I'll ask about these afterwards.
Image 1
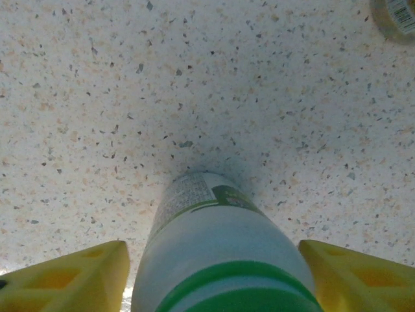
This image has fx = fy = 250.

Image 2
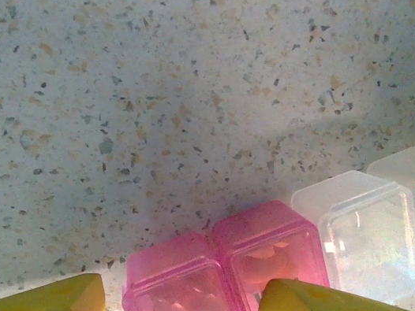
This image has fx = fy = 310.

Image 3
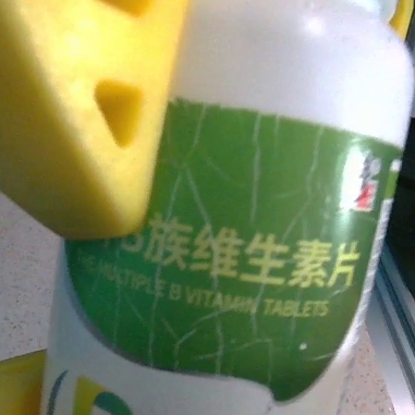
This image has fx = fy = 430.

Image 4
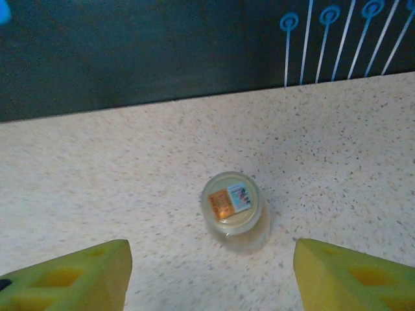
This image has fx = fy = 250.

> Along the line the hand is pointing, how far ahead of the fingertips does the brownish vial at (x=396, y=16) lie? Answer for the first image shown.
3.3 in along the approach axis.
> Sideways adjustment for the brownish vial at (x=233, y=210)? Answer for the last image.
Best guess: 0.6 in to the right.
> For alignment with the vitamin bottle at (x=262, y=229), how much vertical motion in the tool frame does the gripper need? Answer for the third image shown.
1.9 in up.
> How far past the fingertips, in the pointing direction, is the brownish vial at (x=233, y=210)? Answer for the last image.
2.4 in from the fingertips.
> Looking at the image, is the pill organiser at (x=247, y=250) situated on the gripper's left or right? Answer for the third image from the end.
From what I can see, right.
